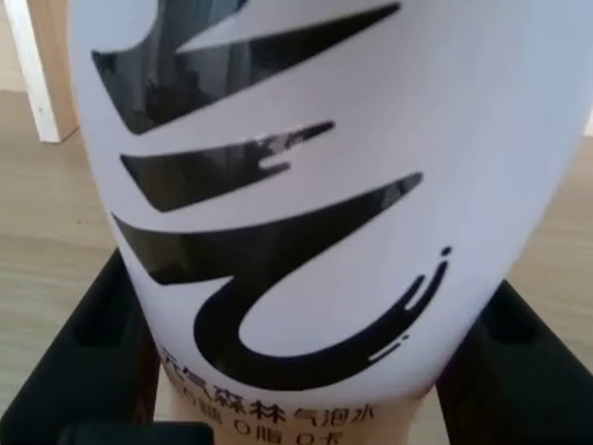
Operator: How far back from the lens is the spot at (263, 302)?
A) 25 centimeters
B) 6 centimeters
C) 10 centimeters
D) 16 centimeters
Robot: B
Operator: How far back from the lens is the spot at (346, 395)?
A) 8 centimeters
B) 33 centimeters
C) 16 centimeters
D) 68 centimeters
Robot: A
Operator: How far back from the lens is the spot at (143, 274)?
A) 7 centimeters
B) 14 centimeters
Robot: A
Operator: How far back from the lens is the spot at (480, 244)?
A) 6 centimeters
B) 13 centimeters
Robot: A
